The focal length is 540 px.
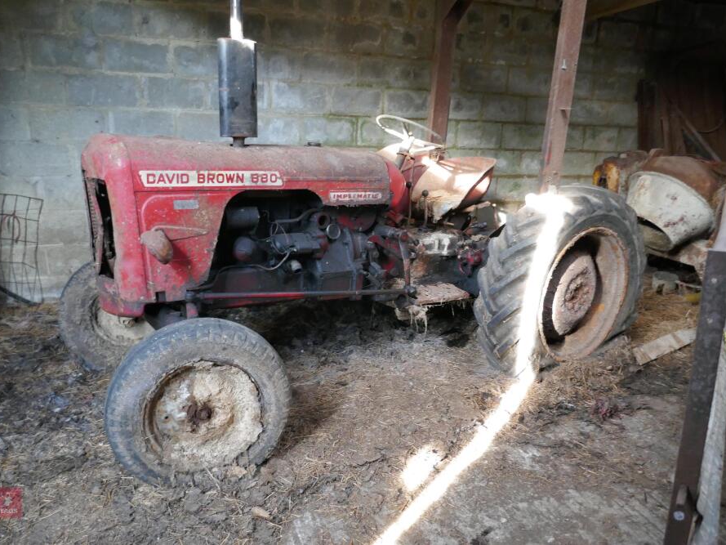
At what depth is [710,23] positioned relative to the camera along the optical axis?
5779mm

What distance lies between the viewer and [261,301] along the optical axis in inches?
105

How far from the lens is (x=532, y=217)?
2727 mm

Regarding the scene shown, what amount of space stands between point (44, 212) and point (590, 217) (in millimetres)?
3551

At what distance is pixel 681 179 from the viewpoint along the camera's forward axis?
4130 mm

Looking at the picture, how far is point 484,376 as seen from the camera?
2966 mm

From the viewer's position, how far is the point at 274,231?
2.66 meters

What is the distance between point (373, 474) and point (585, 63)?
4831 millimetres

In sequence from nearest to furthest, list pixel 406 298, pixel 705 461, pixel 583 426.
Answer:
1. pixel 705 461
2. pixel 583 426
3. pixel 406 298

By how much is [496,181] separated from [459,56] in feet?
3.93

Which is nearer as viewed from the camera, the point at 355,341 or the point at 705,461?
the point at 705,461

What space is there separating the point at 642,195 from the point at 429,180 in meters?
2.02

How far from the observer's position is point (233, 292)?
2.58 m

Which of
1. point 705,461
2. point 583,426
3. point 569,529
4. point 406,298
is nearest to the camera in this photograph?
point 705,461

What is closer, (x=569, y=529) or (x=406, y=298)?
(x=569, y=529)

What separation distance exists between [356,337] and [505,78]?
3062mm

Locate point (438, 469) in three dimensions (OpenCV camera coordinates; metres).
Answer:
(0.30, 0.79, 2.19)

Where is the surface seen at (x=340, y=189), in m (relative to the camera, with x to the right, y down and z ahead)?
(-0.11, -0.41, 2.68)

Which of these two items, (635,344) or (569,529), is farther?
(635,344)

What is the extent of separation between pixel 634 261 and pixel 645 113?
338cm

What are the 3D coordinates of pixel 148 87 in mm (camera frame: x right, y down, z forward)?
(-1519, -1305, 3833)

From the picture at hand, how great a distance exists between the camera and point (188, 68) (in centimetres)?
390

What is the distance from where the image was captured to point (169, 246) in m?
2.12
